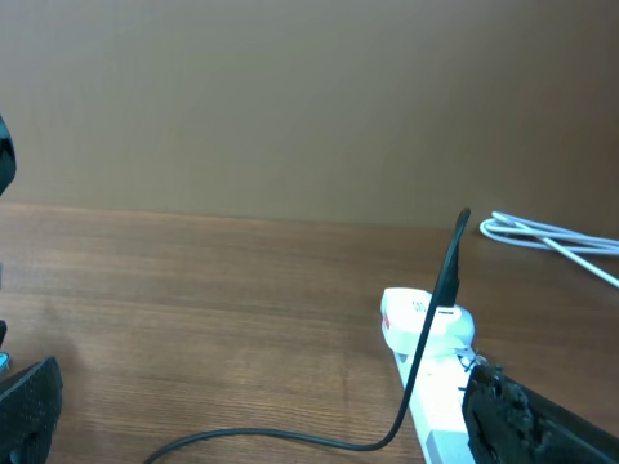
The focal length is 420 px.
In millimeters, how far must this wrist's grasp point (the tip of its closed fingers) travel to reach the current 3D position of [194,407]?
247

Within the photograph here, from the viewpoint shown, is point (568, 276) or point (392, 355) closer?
point (392, 355)

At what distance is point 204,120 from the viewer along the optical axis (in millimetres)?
572

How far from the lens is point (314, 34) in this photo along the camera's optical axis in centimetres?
53.6

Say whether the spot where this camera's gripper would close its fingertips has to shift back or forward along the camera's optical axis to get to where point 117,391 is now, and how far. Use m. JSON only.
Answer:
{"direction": "forward", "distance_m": 0.217}

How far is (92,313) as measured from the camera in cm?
39.0

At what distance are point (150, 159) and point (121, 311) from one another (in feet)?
0.888

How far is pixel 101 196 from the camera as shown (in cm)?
61.0

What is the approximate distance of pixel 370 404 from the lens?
1.095 ft

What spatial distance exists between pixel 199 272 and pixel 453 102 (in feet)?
1.332

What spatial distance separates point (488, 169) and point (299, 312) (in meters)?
0.376

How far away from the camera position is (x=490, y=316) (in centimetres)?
46.7

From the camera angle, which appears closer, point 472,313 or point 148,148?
point 472,313

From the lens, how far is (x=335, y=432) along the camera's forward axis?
0.306 metres

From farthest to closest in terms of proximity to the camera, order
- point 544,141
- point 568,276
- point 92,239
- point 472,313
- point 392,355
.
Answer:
point 544,141, point 568,276, point 92,239, point 472,313, point 392,355

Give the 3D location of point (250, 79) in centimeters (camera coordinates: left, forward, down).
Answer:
(8.0, 55.3, -20.5)

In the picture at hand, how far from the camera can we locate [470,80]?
0.576 metres

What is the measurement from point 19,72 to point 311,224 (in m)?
0.458

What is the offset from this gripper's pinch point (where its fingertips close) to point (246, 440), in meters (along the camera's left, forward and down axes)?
(0.034, 0.195, 0.111)

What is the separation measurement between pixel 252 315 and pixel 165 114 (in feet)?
1.054

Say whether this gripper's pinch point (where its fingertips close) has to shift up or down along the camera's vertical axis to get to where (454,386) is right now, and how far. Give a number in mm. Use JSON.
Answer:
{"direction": "down", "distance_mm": 81}

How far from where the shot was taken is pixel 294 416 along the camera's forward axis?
31.3cm

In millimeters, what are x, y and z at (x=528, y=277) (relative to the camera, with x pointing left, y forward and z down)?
(-271, 554, 57)

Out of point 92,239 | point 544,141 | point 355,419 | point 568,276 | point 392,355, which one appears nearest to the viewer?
point 355,419

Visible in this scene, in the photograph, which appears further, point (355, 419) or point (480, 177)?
point (480, 177)

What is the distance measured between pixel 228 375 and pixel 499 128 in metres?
0.497

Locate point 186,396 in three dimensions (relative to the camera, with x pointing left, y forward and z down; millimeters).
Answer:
(96, 317, 128)
